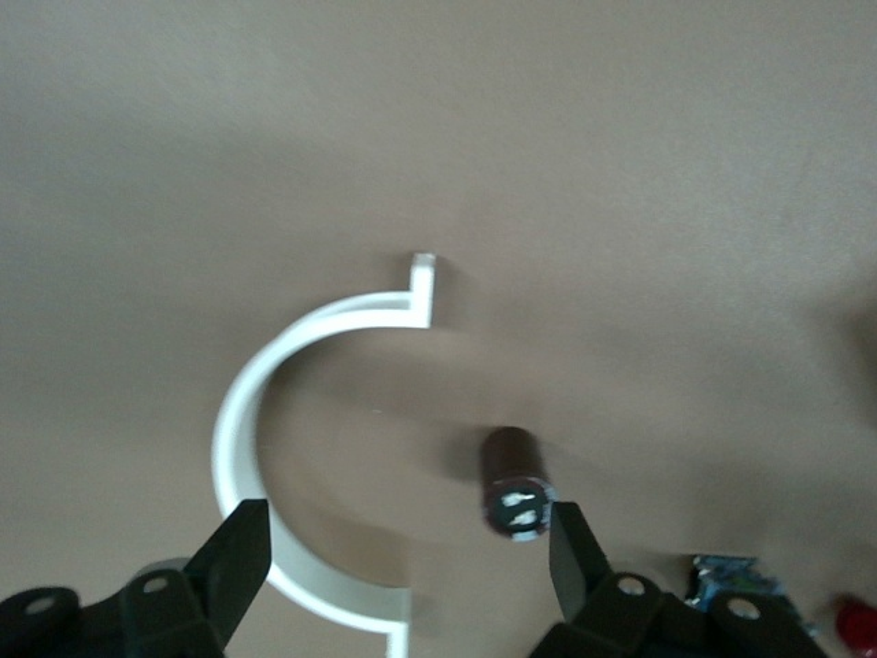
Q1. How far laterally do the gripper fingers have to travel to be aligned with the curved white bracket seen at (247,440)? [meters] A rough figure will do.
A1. Left 0.08 m

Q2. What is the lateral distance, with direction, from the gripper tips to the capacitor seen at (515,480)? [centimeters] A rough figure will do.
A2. Right 4 cm

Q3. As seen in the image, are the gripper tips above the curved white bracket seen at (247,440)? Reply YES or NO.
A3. NO

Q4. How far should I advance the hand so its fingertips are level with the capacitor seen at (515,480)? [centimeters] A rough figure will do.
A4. 4 cm

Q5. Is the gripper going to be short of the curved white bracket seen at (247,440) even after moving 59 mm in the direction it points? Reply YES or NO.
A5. YES

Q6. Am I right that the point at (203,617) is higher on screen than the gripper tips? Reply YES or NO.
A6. NO

